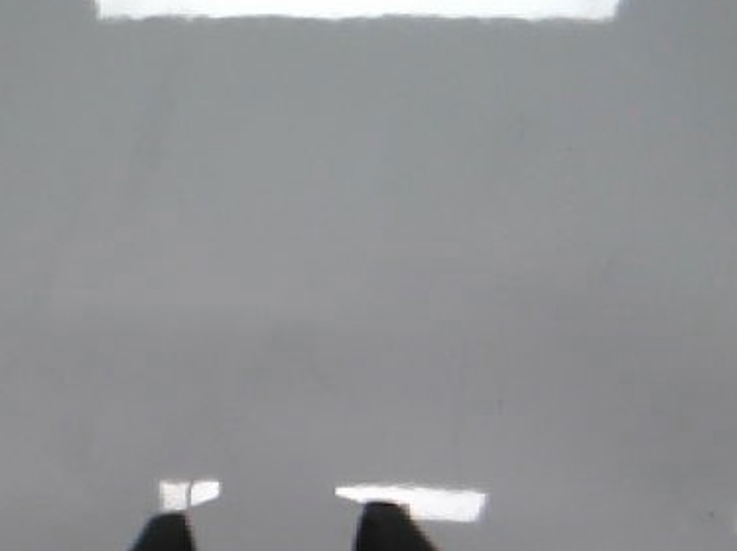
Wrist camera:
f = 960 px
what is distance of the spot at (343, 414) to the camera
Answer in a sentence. Along the camera's viewing axis, the spot at (343, 414) is 32.5 cm out.
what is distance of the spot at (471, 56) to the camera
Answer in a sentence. Along the camera's viewing axis, the spot at (471, 56) is 34.0 cm out.
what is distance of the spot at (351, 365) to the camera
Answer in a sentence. Along the camera's viewing axis, the spot at (351, 365) is 32.7 cm out.
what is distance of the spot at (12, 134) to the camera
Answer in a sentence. Along the camera's viewing axis, the spot at (12, 134) is 32.3 cm out.
